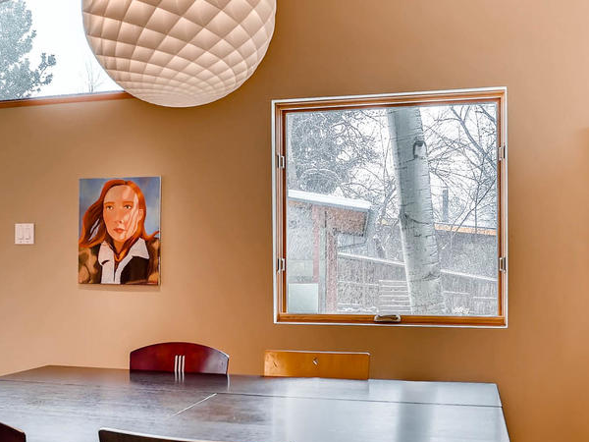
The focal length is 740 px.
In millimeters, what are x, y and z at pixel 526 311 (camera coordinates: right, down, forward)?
(1119, 452, 3707)

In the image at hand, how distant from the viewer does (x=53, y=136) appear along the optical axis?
13.8ft

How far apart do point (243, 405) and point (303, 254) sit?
1.83 meters

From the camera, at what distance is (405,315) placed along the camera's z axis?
3849mm

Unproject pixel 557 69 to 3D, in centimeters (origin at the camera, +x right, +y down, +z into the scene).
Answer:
(125, -72, 374)

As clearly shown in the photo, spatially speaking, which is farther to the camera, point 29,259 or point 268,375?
point 29,259

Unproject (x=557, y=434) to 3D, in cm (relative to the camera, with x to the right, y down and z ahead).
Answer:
(126, 105, 368)

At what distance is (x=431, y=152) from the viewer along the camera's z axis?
388 centimetres

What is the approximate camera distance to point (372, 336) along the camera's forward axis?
150 inches

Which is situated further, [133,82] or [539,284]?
[539,284]

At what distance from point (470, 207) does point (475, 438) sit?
2.16 m

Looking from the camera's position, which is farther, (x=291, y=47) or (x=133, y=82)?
(x=291, y=47)

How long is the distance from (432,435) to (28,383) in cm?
142

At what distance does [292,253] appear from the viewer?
13.0 feet

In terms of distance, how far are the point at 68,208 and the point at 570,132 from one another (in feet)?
8.88

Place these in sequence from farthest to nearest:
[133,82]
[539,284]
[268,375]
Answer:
1. [539,284]
2. [268,375]
3. [133,82]

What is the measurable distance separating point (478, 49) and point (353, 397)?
2170mm

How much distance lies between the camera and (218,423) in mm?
1918

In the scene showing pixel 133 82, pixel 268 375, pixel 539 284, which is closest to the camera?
pixel 133 82

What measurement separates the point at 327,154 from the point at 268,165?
0.32m

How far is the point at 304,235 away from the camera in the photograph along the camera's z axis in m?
3.97

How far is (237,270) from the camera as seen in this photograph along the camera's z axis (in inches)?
156

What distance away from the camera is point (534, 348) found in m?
3.69
